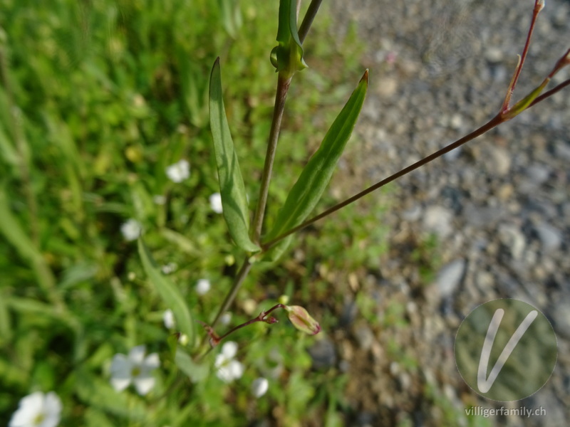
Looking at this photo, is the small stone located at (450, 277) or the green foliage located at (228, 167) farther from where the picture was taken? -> the small stone
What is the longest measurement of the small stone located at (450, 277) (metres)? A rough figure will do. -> 0.02 meters
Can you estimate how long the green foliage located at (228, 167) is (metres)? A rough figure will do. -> 0.04 meters
